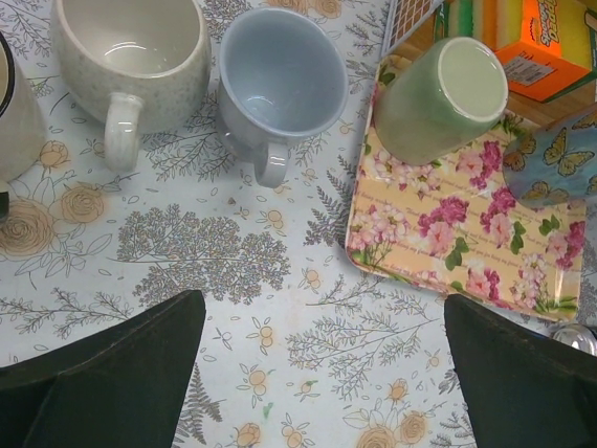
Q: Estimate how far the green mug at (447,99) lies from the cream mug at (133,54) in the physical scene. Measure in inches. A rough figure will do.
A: ~10 inches.
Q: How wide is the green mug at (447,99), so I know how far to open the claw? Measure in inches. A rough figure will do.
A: ~3 inches.
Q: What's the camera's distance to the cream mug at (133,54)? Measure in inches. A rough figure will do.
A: ~12 inches.
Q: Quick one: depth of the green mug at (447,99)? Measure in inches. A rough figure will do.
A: ~12 inches.
